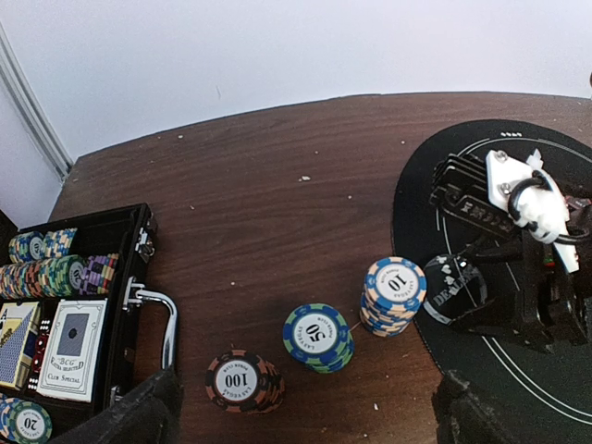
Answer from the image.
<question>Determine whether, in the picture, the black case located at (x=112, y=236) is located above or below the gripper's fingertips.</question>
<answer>Above</answer>
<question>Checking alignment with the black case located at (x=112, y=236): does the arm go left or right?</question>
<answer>Left</answer>
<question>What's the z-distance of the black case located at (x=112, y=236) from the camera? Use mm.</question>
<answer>Roughly 287 mm</answer>
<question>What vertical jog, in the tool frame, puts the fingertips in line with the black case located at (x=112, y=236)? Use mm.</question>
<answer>36 mm down</answer>
